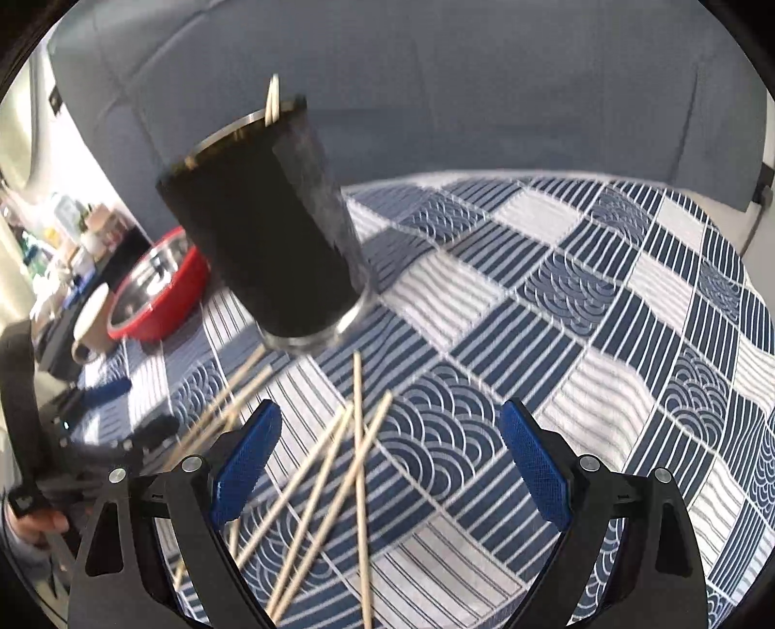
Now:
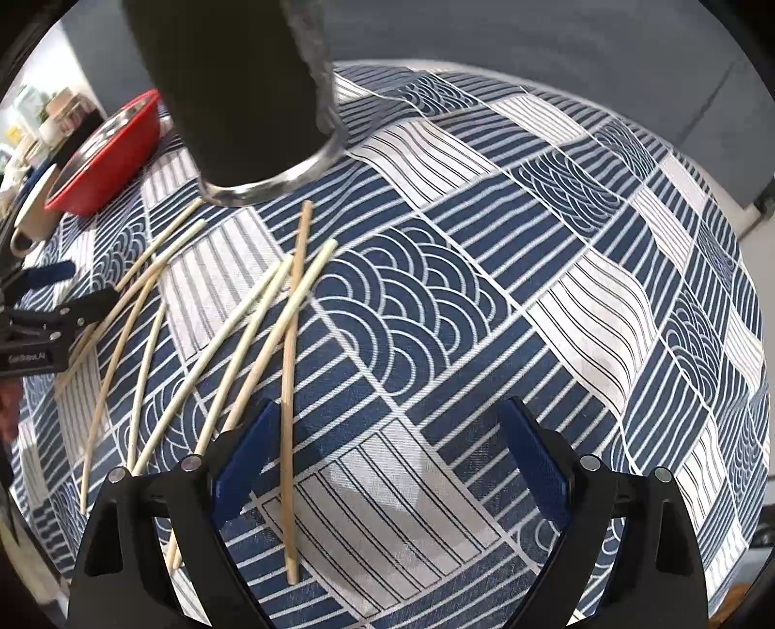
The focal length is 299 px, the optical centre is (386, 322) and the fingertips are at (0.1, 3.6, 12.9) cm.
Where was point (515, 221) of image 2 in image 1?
[522, 344]
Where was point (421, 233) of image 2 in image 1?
[448, 375]
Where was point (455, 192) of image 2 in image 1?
[471, 328]
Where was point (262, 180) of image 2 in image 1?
[315, 334]
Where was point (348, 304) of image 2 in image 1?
[398, 437]
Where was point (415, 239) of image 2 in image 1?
[444, 380]
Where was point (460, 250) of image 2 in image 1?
[479, 383]
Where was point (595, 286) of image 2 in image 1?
[592, 384]
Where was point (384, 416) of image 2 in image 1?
[431, 513]
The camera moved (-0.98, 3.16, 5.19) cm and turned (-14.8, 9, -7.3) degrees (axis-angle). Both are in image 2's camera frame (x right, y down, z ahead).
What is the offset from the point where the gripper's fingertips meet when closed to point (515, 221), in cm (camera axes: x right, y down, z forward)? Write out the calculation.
Match in image 1: (522, 344)
Lens distortion: too large to triangulate
Depth ≈ 15.3 cm
Right of the camera ≈ 7.4 cm
Down from the camera ≈ -5.8 cm
Offset = (right, down, depth) − fingertips = (7.4, -5.8, 15.3) − (0.1, 3.6, 12.9) = (7.3, -9.4, 2.4) cm
Between the fingers? no
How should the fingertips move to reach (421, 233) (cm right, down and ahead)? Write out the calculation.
Match in image 1: (448, 375)
Lens distortion: small
Without the rotation = (448, 375) rotated by (14.8, -9, 7.3) degrees = (397, 301)
Parallax in y = 301 − 233 = 68 px
Pixels from centre = 301 − 322 = -21 px
Depth = (focal length × move down − pixels from centre × move ahead) / parallax = (299 × 3.16 − (-21) × 5.19) / 68 = (944.84 − (-108.99)) / 68 = 1053.83 / 68 = 15.5 cm
Right of the camera ≈ 1.9 cm
Down from the camera ≈ -4.7 cm
Offset = (right, down, depth) − fingertips = (1.9, -4.7, 15.5) − (0.1, 3.6, 12.9) = (1.8, -8.3, 2.6) cm
Between the fingers? no
